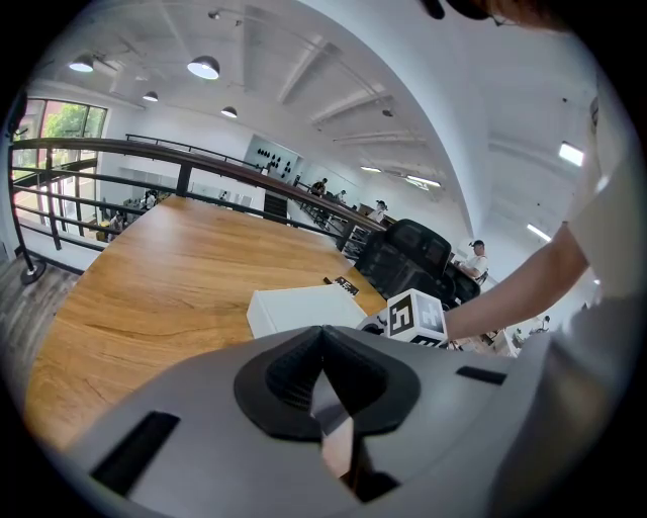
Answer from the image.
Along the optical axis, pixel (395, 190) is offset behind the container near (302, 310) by 4.8 meters.
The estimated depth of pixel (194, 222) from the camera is 0.5 meters.
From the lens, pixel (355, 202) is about 5.7 meters away.
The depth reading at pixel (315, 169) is 5.7 meters.
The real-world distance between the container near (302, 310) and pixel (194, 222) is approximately 0.5 meters.
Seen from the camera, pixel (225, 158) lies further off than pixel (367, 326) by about 3.8 meters.
